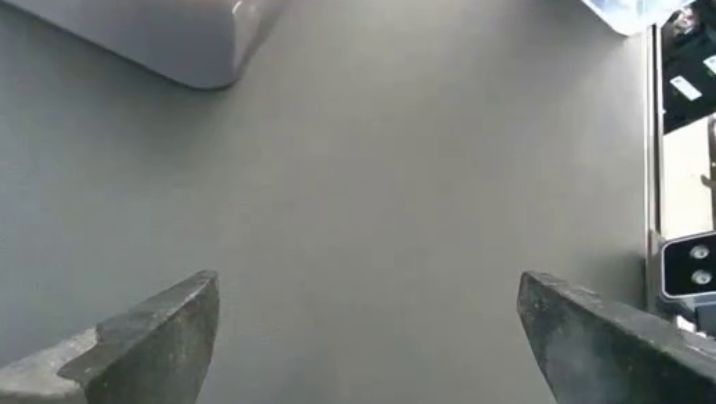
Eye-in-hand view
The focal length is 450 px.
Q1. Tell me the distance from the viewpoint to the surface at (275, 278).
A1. 0.183 metres

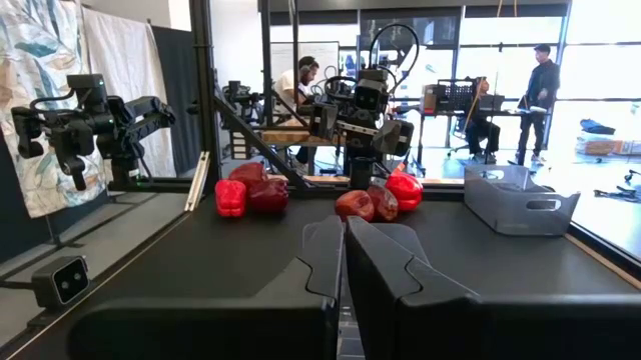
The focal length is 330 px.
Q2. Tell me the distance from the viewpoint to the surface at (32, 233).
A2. 2.232 metres

